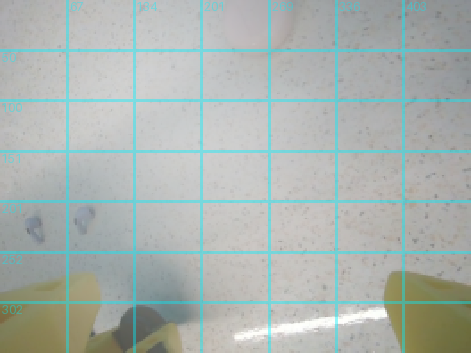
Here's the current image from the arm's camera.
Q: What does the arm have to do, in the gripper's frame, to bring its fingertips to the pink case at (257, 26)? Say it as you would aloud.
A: right by one centimetre, up by eight centimetres and forward by fourteen centimetres
